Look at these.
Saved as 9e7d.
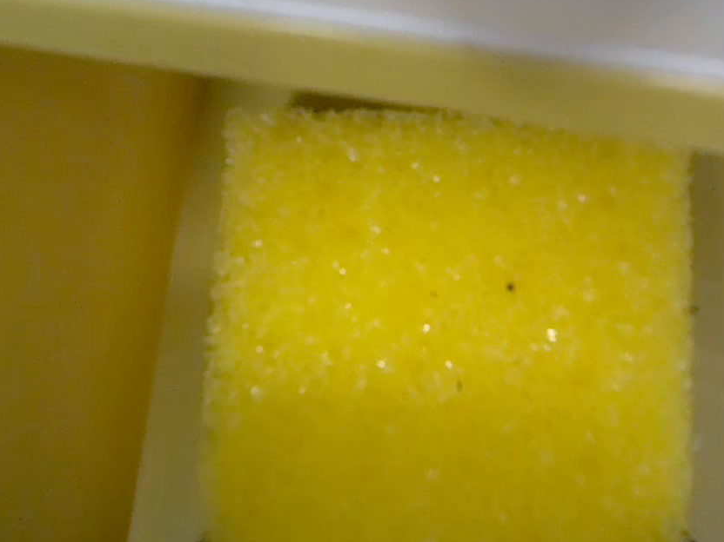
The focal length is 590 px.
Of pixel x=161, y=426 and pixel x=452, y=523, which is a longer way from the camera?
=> pixel x=161, y=426
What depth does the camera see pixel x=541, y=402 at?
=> approximately 7.1 centimetres
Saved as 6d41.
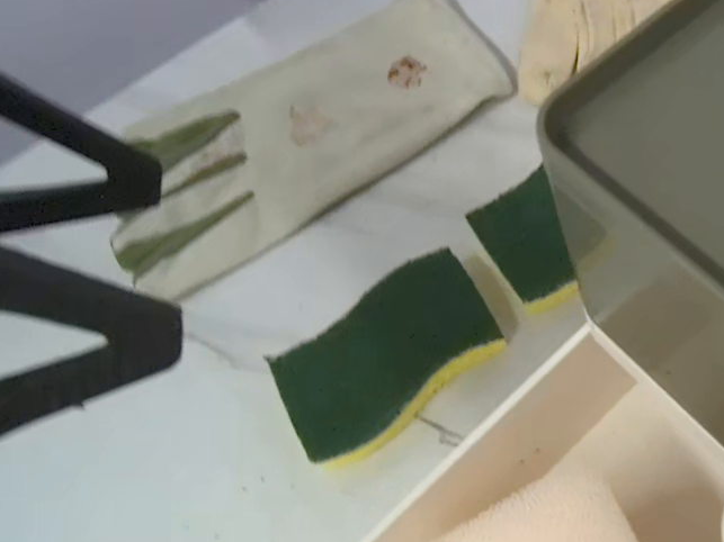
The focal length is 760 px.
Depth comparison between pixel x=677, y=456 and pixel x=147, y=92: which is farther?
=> pixel x=147, y=92
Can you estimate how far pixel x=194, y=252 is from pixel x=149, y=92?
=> approximately 16.4 centimetres
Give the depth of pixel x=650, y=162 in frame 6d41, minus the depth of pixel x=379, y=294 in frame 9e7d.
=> 9.7 centimetres
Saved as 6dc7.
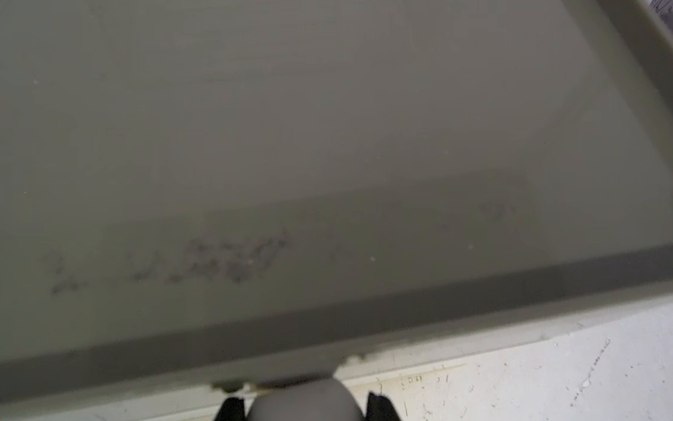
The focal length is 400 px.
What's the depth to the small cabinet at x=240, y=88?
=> approximately 8.8 centimetres
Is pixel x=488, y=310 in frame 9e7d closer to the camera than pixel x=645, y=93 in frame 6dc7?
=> yes
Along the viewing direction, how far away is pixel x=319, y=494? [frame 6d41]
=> approximately 40.3 centimetres
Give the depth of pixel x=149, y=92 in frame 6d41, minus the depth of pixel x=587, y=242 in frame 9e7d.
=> 56.9 centimetres
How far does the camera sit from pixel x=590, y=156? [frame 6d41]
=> approximately 17.8 centimetres
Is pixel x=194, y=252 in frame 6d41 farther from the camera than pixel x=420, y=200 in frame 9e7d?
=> yes
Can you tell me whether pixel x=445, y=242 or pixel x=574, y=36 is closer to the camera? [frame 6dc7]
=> pixel x=445, y=242
